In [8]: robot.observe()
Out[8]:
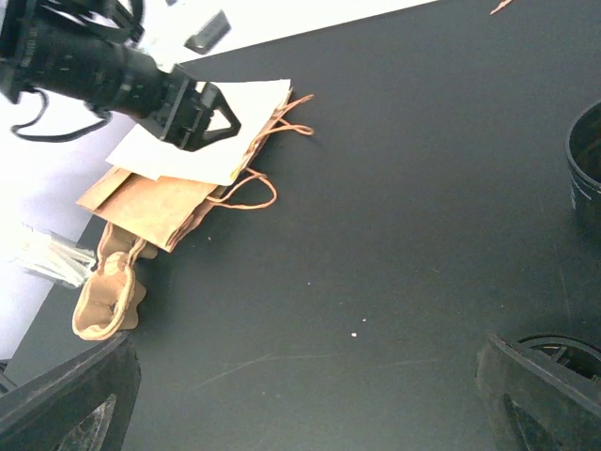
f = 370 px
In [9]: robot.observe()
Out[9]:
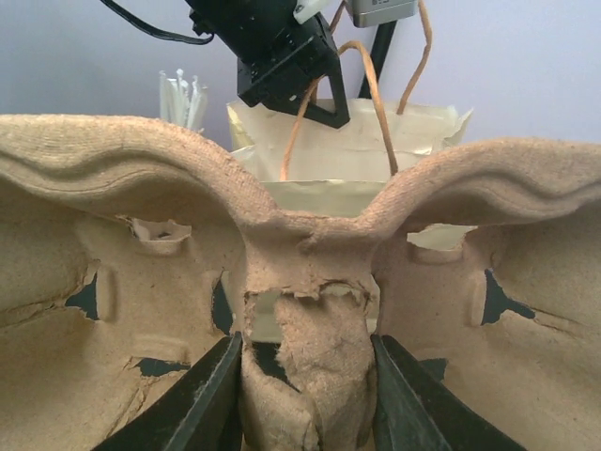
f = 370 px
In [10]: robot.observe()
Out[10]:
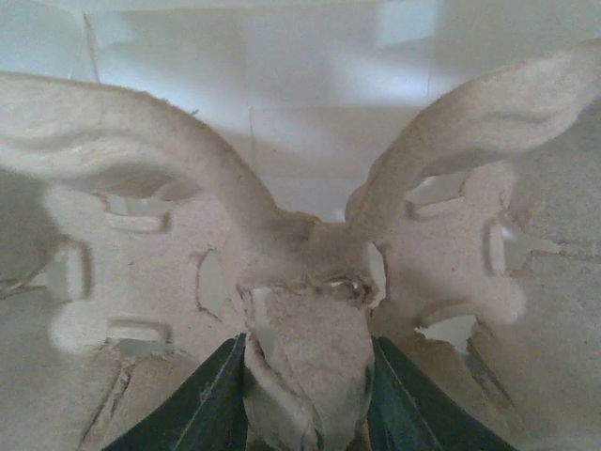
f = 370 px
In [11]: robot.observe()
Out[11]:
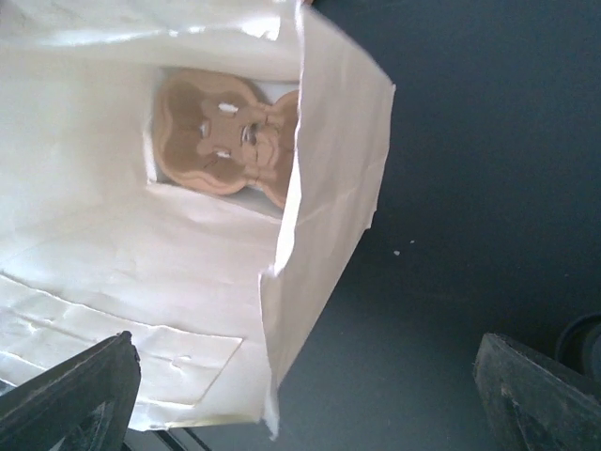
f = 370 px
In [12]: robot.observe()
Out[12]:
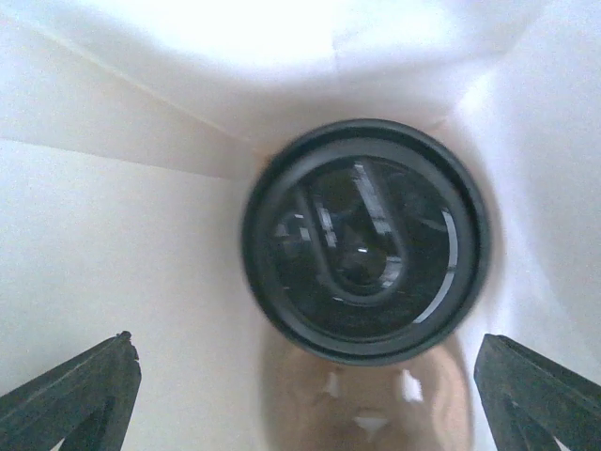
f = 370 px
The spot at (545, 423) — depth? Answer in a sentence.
The spot at (545, 423) lies at roughly 0.069 meters from the camera.
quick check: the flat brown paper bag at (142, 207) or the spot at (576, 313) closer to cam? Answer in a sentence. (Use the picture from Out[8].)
Of the flat brown paper bag at (142, 207) and the spot at (576, 313), the one in front from the camera's view is the spot at (576, 313).
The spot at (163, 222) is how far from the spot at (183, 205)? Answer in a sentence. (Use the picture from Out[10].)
Measured in 3D, the distance from the spot at (183, 205) to the spot at (163, 222) is 0.008 meters.
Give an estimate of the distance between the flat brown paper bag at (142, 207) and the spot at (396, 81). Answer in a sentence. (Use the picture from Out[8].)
The real-world distance between the flat brown paper bag at (142, 207) and the spot at (396, 81) is approximately 0.411 meters.
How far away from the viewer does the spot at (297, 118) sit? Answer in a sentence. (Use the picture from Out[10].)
The spot at (297, 118) lies at roughly 0.250 meters from the camera.
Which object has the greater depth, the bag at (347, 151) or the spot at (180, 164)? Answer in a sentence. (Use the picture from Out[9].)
Of the pair the bag at (347, 151) and the spot at (180, 164), the one farther out is the bag at (347, 151).
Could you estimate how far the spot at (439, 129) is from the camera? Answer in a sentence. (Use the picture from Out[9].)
The z-distance from the camera to the spot at (439, 129) is 0.311 meters.
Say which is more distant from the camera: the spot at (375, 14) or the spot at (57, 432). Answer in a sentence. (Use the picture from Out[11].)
Ranking the spot at (375, 14) and the spot at (57, 432) by depth, the farther comes out as the spot at (375, 14).
